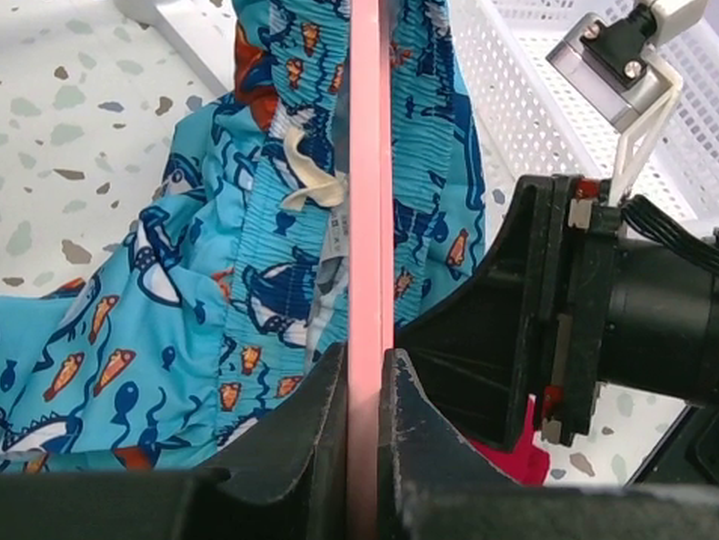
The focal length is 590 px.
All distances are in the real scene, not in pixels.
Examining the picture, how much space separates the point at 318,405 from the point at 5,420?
23.1 cm

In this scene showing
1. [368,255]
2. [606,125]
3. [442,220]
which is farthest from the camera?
[606,125]

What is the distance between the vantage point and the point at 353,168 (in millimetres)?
127

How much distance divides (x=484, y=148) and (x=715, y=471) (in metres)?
0.315

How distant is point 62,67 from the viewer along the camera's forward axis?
430 millimetres

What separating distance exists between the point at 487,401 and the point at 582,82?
0.402ft

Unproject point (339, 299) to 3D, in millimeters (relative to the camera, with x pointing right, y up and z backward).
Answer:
(-10, -15, -304)

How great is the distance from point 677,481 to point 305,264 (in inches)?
12.39

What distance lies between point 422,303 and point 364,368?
0.193m

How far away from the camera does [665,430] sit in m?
0.423

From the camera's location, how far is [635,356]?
0.656ft

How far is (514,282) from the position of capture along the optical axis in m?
0.208

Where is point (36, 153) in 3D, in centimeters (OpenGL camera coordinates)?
(-20.7, 7.5, -39.1)

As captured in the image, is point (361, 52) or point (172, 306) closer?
point (361, 52)

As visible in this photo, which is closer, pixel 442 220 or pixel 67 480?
pixel 67 480

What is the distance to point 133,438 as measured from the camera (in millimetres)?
259

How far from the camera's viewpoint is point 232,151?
295mm

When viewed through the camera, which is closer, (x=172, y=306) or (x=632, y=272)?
(x=632, y=272)

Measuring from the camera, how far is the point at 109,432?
25.8cm

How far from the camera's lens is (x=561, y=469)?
38.3 centimetres

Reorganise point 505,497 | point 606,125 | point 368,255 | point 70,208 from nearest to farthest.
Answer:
point 505,497 < point 368,255 < point 70,208 < point 606,125

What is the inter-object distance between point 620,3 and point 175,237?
55.2 cm

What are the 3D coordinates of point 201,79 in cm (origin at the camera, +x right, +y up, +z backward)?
(-12.1, 14.7, -46.0)
